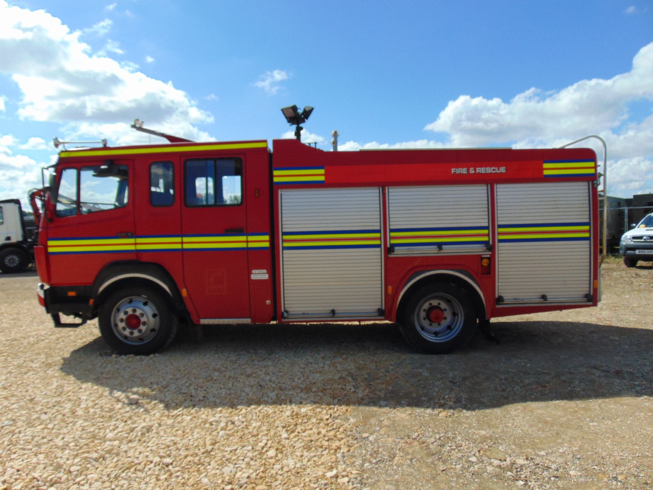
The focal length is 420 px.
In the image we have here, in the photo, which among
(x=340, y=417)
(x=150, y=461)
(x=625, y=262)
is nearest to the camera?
(x=150, y=461)

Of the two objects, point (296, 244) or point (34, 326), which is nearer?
point (296, 244)

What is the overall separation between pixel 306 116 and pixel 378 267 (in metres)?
3.03

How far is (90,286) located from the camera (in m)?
5.36

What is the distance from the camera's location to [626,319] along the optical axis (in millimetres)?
7109

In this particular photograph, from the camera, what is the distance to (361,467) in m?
3.01

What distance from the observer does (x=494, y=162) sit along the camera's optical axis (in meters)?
5.28

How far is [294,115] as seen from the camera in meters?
6.80

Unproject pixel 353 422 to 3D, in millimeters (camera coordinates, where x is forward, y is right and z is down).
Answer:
(3627, 234, 1536)

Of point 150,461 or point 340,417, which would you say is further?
point 340,417

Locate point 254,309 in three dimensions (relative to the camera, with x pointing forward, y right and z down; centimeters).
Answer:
(530, -91, 82)

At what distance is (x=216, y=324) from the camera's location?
6.12 meters

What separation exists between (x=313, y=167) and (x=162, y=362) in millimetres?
3040

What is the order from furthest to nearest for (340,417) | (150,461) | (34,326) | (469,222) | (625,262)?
(625,262) → (34,326) → (469,222) → (340,417) → (150,461)

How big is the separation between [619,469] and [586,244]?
10.2 feet

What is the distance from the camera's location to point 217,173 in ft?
17.4

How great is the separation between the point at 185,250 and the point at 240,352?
4.98 feet

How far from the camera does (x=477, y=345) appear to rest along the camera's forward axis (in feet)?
18.8

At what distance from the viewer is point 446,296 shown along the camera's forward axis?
17.7 ft

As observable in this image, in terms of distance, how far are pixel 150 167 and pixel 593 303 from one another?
592 cm

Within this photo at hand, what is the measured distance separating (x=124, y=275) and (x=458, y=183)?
434 cm

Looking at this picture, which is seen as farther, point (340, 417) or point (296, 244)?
point (296, 244)

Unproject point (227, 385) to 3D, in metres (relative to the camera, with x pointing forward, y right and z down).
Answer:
(4.43, -1.05, 1.48)
